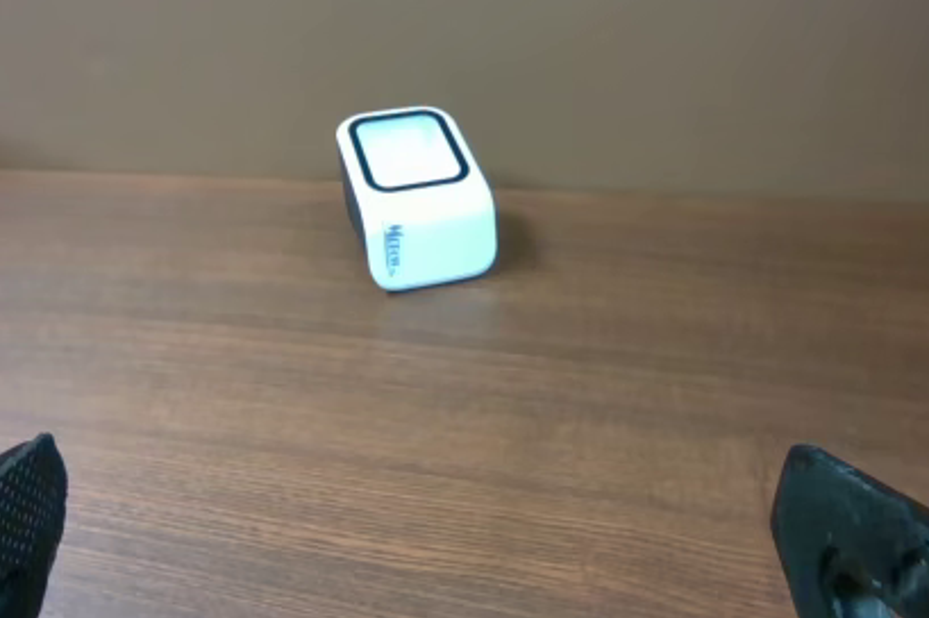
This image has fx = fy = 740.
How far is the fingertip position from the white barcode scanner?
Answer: ~0.391 m
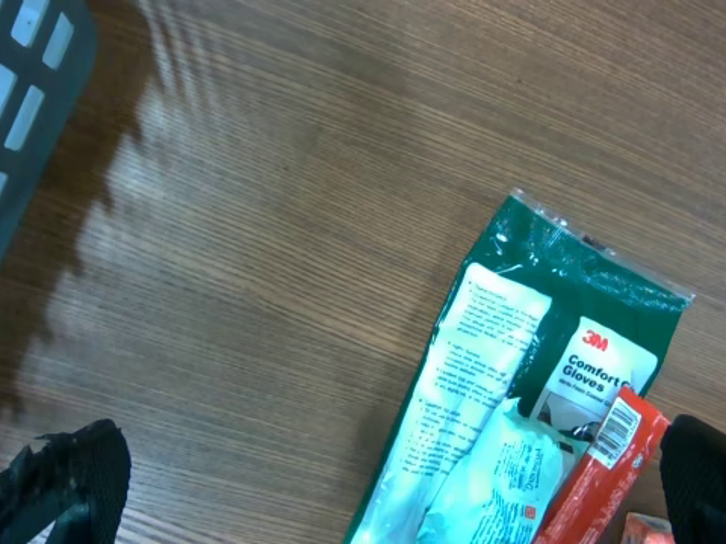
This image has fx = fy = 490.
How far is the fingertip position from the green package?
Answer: ~0.195 m
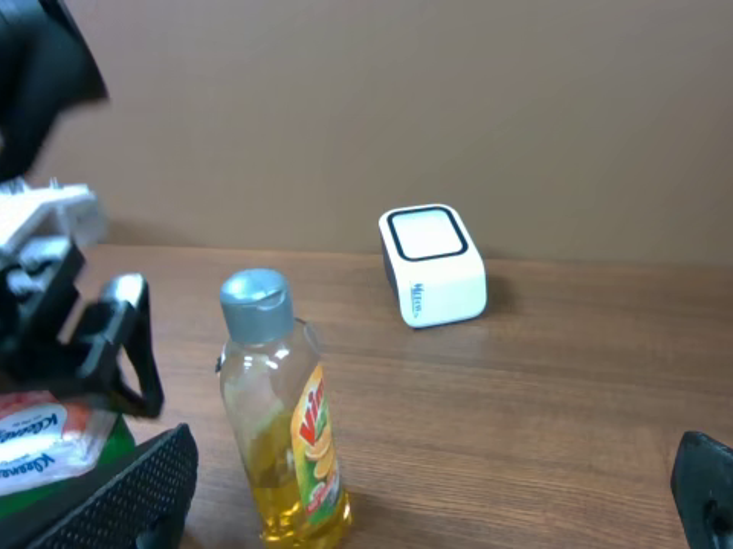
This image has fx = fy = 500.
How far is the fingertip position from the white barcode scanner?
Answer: ~0.390 m
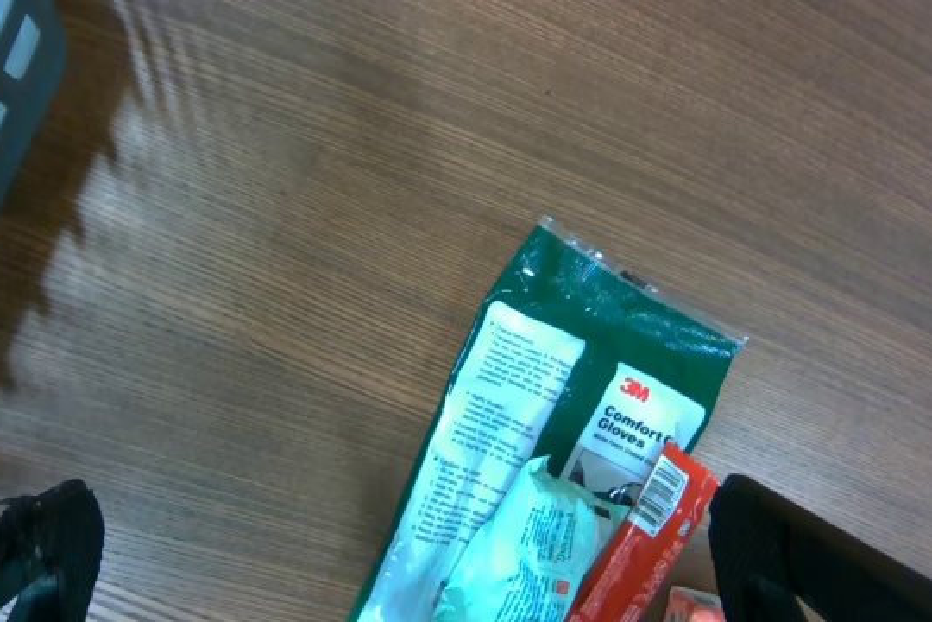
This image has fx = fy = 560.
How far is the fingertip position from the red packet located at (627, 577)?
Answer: ~0.185 m
